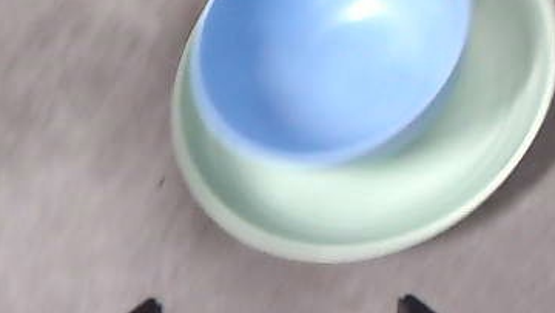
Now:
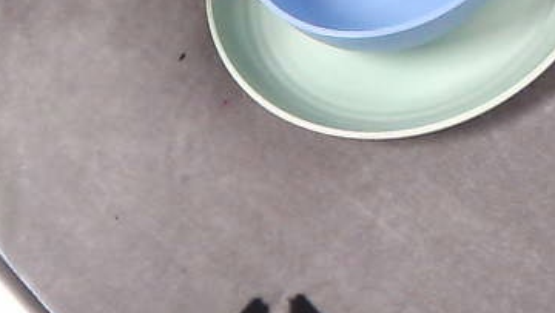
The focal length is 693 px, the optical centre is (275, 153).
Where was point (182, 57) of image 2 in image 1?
[161, 184]
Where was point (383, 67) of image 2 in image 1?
[356, 176]
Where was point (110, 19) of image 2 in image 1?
[90, 152]
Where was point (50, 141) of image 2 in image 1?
[40, 281]
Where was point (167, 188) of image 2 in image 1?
out of view
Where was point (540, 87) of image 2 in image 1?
[513, 182]
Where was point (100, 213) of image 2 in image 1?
out of view
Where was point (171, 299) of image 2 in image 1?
out of view
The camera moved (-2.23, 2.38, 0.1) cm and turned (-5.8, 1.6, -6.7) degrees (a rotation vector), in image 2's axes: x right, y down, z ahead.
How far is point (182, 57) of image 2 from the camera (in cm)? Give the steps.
Match in image 1: (161, 184)
Lens distortion: small
Without the rotation = (161, 184) rotated by (5.8, -1.6, 6.7) degrees = (142, 99)
Parallax in y = 99 - 57 = 42 px
Pixels from centre = 99 - 153 = -54 px
Depth = (focal length * move down - pixels from centre * move ahead) / parallax = (693 * 2.38 - (-54) * 0.1) / 42 = (1649.34 - (-5.4)) / 42 = 1654.74 / 42 = 39.4 cm
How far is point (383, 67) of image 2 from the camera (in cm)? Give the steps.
Match in image 1: (356, 176)
Lens distortion: small
Without the rotation = (356, 176) rotated by (5.8, -1.6, 6.7) degrees = (337, 114)
Parallax in y = 114 - 67 = 47 px
Pixels from centre = 114 - 153 = -39 px
Depth = (focal length * move down - pixels from centre * move ahead) / parallax = (693 * 2.38 - (-39) * 0.1) / 47 = (1649.34 - (-3.9)) / 47 = 1653.24 / 47 = 35.2 cm
